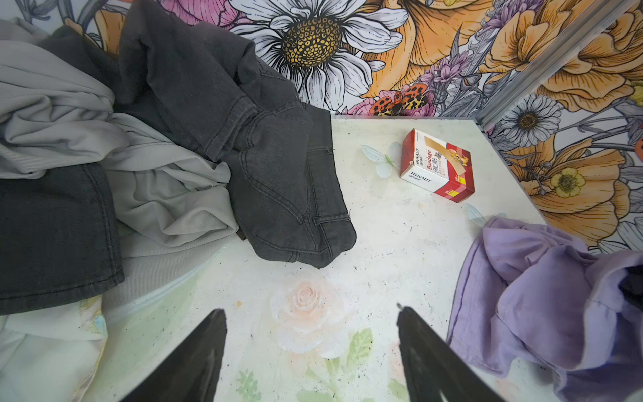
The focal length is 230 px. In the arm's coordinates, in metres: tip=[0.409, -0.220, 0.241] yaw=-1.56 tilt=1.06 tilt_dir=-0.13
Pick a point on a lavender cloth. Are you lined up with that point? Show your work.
Lavender cloth: at (541, 307)
Going straight down, the gripper lands at: (269, 342)
Offset right in the image ≈ 0.378 m
Offset up in the image ≈ 0.036 m
Image right, in the arm's axes = (cos(yaw), sin(yaw)) = (cos(-1.56), sin(-1.56)) = (0.011, -1.000)
Image up, in the arm's axes = (-sin(yaw), cos(yaw)) = (1.000, 0.011)
Move = offset right × image right + offset up × image up = 0.378 × (0.011, -1.000) + 0.036 × (1.000, 0.011) = (0.040, -0.378) m
Target = tip + move = (0.409, -0.220) + (0.040, -0.378) = (0.449, -0.598) m
Distance to move = √(0.040² + (-0.378)²) = 0.380 m
Lined up (within 0.02 m)? 0.380 ≥ 0.02, so no
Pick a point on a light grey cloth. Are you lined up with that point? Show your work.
Light grey cloth: at (61, 127)
Going straight down, the gripper lands at: (269, 342)
Offset right in the image ≈ -0.215 m
Offset up in the image ≈ 0.156 m
Image right, in the arm's axes = (cos(yaw), sin(yaw)) = (cos(-1.56), sin(-1.56)) = (0.011, -1.000)
Image up, in the arm's axes = (-sin(yaw), cos(yaw)) = (1.000, 0.011)
Move = offset right × image right + offset up × image up = -0.215 × (0.011, -1.000) + 0.156 × (1.000, 0.011) = (0.154, 0.217) m
Target = tip + move = (0.409, -0.220) + (0.154, 0.217) = (0.563, -0.003) m
Distance to move = √(0.154² + 0.217²) = 0.266 m
Lined up (within 0.02 m)? 0.266 ≥ 0.02, so no
